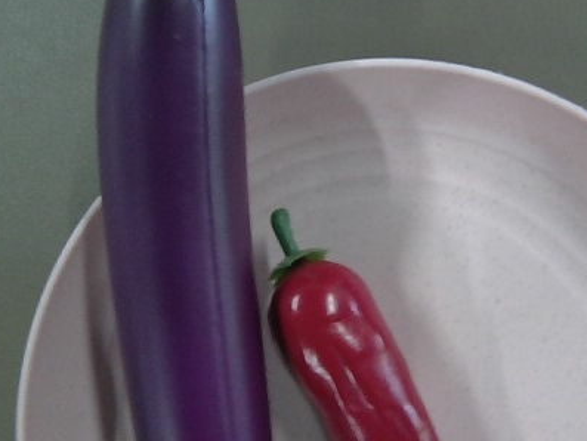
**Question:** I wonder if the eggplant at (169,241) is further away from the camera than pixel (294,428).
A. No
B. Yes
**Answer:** A.

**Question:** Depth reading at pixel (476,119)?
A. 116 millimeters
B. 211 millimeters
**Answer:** B.

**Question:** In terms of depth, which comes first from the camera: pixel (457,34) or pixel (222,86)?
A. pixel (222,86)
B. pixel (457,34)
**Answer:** A.

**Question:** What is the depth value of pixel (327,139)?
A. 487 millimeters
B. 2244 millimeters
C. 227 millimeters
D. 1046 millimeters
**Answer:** C.

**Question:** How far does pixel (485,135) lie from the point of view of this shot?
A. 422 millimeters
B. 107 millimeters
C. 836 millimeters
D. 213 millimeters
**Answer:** D.

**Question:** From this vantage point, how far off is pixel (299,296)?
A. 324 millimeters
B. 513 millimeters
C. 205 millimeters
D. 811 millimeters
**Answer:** C.

